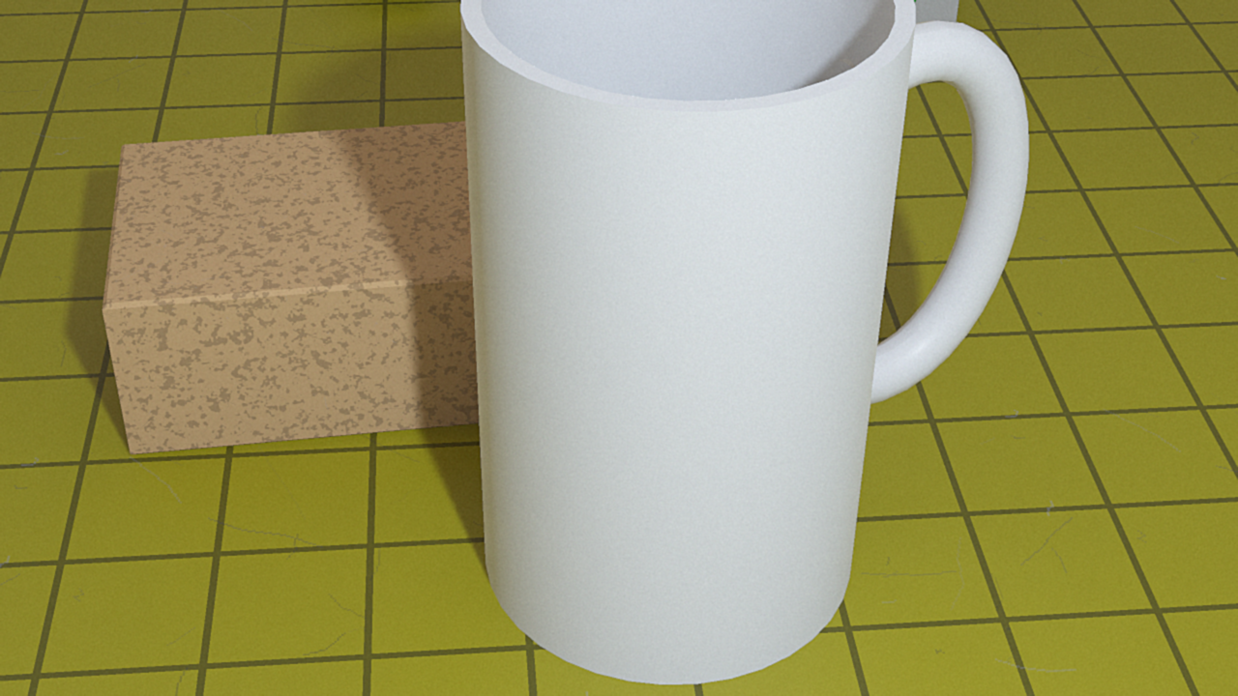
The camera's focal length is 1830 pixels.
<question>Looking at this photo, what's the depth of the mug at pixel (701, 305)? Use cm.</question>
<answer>approx. 26.5 centimeters</answer>
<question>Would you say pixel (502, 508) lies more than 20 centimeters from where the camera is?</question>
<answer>yes</answer>
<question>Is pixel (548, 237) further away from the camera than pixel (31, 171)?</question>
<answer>no</answer>
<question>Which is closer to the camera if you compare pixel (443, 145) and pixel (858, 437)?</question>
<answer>pixel (858, 437)</answer>
